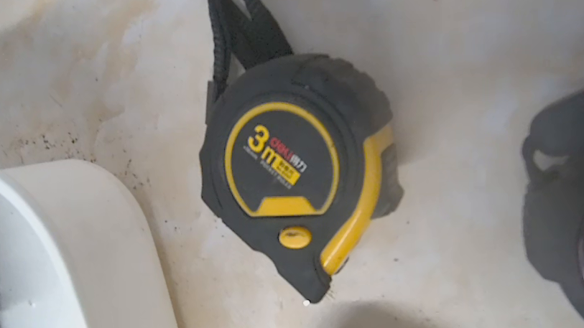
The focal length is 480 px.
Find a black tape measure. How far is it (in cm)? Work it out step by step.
Location: (297, 156)
Edge pixels: (206, 204), (326, 56)
Size in pixels = √((326 - 206)² + (204 - 56)²) = 191 px
True size ≈ 6.1 cm
Distance = focal length × true size / size in pixels = 480 × 6.1 / 191 = 15.3 cm
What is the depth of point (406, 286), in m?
0.178
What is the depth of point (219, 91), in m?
0.184
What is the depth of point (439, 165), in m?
0.160
